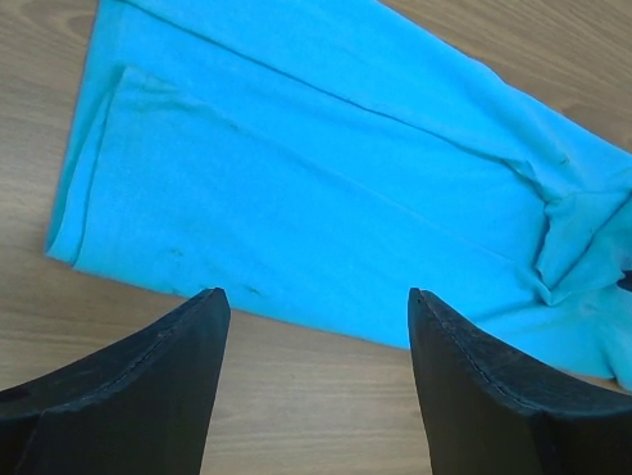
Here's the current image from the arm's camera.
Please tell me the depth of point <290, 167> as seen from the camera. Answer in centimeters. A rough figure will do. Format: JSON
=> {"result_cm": 33}
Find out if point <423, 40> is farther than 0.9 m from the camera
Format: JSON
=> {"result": false}
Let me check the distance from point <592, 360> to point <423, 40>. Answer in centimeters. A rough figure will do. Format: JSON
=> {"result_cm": 34}
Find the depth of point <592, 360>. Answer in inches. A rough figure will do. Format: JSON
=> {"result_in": 19}
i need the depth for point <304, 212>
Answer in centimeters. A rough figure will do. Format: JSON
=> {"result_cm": 34}
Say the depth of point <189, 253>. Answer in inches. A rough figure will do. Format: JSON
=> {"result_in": 12}
